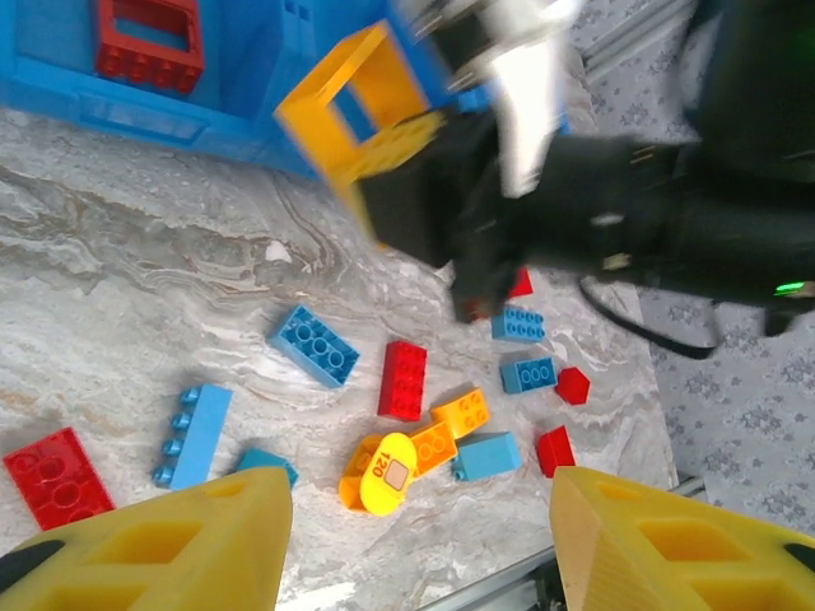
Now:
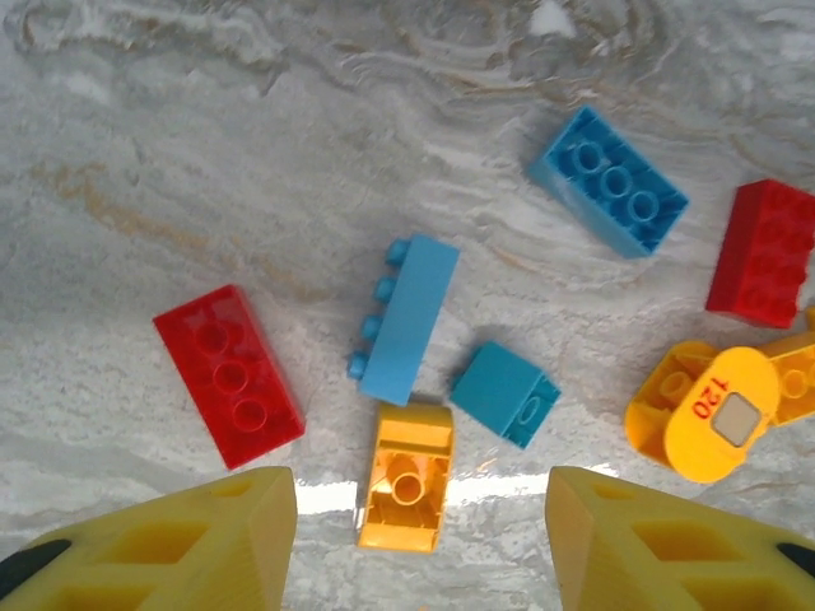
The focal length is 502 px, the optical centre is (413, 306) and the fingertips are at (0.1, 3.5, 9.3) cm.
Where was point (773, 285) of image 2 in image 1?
[408, 397]
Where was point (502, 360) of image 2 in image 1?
[260, 460]
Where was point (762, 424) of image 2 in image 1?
[410, 475]
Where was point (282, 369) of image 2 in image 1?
[104, 486]
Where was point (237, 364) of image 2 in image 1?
[72, 485]
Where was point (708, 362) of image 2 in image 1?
[379, 443]
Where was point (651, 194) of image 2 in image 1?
[339, 351]
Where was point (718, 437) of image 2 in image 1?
[388, 486]
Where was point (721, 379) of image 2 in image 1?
[386, 452]
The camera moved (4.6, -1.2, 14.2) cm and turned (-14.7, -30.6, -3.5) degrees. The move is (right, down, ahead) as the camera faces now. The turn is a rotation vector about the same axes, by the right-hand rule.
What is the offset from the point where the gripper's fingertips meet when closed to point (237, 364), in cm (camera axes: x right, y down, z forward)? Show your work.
In image 1: (72, 485)
Lens distortion: small
Corrected for the turn = (72, 485) rotated by (14.7, 30.6, 3.5) degrees = (385, 320)
Shift in x = 385 − 237 = 148 px
Pixels from centre = 385 − 413 = -28 px
Depth = (focal length × move right − pixels from centre × move ahead) ÷ shift = (502 × 4.6 − (-28) × 14.2) ÷ 148 = (2309.2 − (-397.6)) ÷ 148 = 2706.8 ÷ 148 = 18.3 cm
Right of the camera = (x − centre x) × depth ÷ focal length = (237 − 413) × 18.3 ÷ 502 = -6.4 cm
Down from the camera = (y − centre y) × depth ÷ focal length = (364 − 306) × 18.3 ÷ 502 = 2.1 cm
From the fingertips = (right, down, depth) − fingertips = (-6.4, 2.1, 18.3) − (0.1, 3.5, 9.3) = (-6.5, -1.4, 9.0) cm
Between the fingers? no
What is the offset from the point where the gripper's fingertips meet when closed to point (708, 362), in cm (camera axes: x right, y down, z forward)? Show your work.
In image 1: (379, 443)
Lens distortion: too large to triangulate
Depth by eye ≈ 21.3 cm
Right of the camera ≈ 12.7 cm
Down from the camera ≈ 2.4 cm
From the fingertips = (right, down, depth) − fingertips = (12.7, 2.4, 21.3) − (0.1, 3.5, 9.3) = (12.6, -1.1, 12.0) cm
Between the fingers? no
